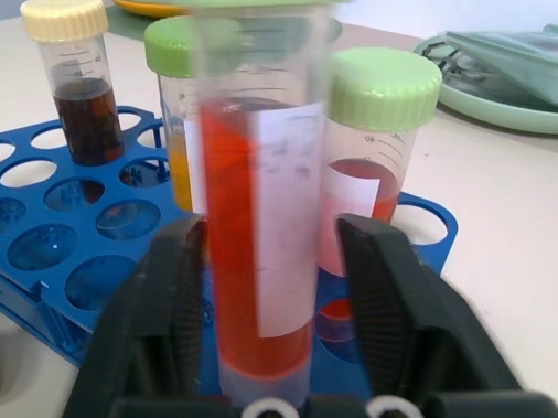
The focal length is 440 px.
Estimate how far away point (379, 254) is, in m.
0.088
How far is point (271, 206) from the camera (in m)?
0.091
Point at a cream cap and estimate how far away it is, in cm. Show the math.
Position in the image: (66, 17)
Endpoints: (24, 19), (106, 15)
Span in the image = √((106 - 24)² + (19 - 15)²) = 82 px
Physical span ≈ 3.4 cm
Depth = focal length · physical span / span in the image = 440 · 3.4 / 82 = 18.2 cm
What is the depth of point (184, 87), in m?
0.152
